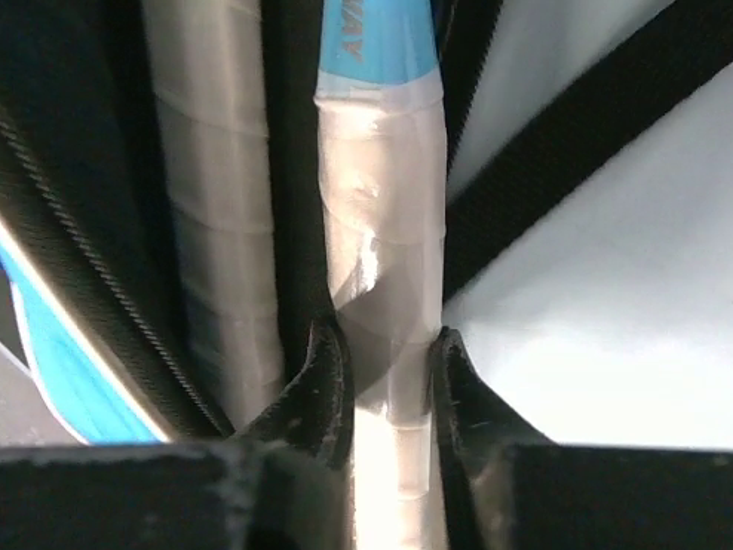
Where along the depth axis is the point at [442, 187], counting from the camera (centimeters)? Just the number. 12.2
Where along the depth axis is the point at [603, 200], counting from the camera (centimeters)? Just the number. 13.6
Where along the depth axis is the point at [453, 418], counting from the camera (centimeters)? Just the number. 8.6
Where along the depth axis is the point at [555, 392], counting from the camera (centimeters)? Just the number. 17.0
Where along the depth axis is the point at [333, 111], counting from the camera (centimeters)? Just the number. 11.1
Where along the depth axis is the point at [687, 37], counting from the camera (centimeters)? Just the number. 11.1
